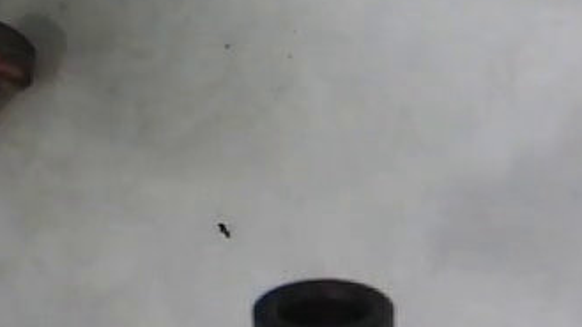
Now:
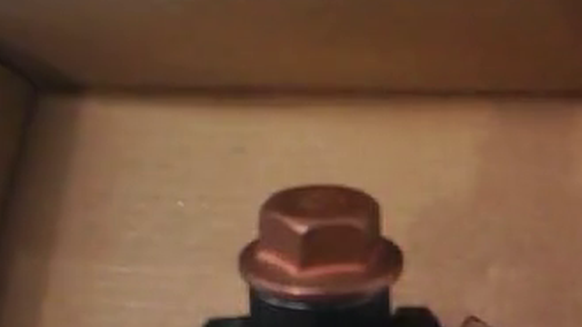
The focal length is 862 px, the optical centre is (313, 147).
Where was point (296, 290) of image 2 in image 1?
moved
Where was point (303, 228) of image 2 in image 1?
moved
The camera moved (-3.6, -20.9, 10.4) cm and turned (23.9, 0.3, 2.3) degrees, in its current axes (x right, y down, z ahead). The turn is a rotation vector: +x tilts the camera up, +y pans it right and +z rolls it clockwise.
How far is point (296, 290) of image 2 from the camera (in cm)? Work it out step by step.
Match in image 1: it moved, so can't triangulate
Estimated depth ~ 9.7 cm
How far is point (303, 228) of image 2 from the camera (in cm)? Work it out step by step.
Match in image 1: it moved, so can't triangulate
Estimated depth ~ 9.6 cm
